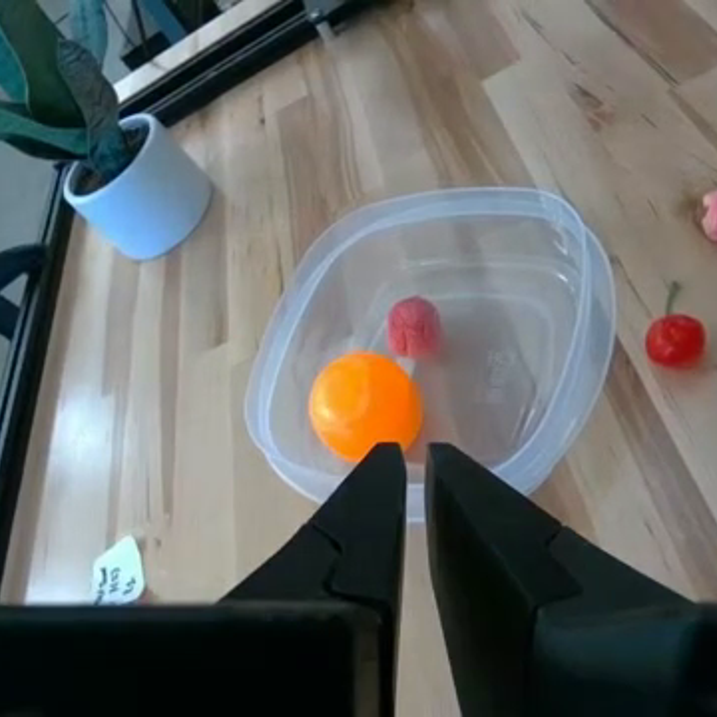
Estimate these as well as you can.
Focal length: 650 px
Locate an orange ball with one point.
365,405
